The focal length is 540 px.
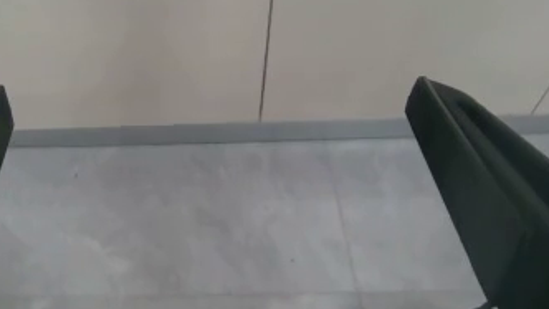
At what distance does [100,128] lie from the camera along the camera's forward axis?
0.837 metres

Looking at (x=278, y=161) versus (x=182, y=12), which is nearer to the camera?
(x=182, y=12)

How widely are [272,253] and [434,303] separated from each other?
0.730 feet

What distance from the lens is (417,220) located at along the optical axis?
34.19 inches

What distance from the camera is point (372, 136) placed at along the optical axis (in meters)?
0.944

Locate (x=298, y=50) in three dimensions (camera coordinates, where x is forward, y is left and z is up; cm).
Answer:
(71.5, -2.9, 13.7)

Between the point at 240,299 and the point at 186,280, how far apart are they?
0.260 ft

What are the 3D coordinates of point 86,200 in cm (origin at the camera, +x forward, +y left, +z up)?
(79.7, 29.0, -7.2)

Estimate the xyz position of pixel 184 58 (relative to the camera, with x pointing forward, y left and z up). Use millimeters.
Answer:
(691, 119, 126)

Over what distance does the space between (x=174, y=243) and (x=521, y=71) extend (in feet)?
1.793

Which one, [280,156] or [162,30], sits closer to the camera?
[162,30]

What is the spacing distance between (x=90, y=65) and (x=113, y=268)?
28.9cm

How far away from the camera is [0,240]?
728 millimetres

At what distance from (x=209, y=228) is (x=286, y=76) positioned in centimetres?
25.2

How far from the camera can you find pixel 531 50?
30.94 inches

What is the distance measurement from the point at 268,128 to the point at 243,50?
0.728ft

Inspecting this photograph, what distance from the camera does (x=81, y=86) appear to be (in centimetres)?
69.3

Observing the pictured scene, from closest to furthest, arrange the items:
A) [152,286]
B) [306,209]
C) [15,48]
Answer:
[15,48], [152,286], [306,209]

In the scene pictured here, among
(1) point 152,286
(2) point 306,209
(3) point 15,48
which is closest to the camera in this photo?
(3) point 15,48

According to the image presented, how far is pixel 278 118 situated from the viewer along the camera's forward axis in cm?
81.4

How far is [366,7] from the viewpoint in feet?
2.221

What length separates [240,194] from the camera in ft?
2.791
